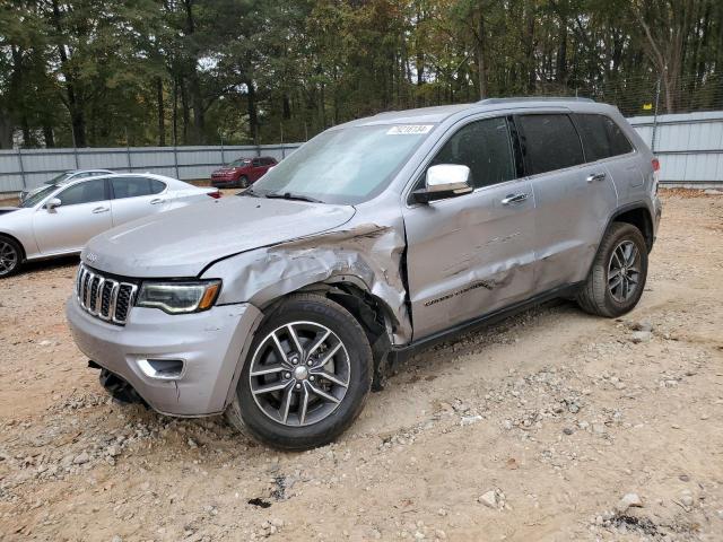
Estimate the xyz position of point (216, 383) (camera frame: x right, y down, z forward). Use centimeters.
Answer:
(-68, 53, 262)

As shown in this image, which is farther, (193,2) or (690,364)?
(193,2)

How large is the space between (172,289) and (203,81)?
34.4 m

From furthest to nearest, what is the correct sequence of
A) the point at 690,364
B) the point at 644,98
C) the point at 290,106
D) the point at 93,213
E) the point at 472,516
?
1. the point at 290,106
2. the point at 644,98
3. the point at 93,213
4. the point at 690,364
5. the point at 472,516

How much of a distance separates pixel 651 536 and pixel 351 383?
1535 millimetres

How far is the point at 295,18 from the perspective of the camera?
3303 cm

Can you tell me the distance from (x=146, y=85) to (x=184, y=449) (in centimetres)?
3121

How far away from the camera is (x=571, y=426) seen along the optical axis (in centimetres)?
316

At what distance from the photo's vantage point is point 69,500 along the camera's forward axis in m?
2.68

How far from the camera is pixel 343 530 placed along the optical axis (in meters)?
2.42

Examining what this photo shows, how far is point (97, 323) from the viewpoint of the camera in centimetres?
287

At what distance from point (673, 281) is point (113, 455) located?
18.4 feet

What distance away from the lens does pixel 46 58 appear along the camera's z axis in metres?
28.0

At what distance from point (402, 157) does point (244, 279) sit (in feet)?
4.46

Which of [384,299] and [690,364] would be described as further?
[690,364]

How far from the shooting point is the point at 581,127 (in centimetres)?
451

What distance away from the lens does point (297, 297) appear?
288cm

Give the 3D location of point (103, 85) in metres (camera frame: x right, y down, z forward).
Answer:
(-14.02, -10.09, 30.27)

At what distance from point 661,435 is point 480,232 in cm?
154

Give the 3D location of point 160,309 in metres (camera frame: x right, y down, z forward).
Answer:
(-0.95, 0.18, 2.64)

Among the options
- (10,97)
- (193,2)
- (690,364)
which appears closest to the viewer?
(690,364)

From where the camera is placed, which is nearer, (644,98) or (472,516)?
(472,516)

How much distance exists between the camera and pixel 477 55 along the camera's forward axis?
95.6 feet
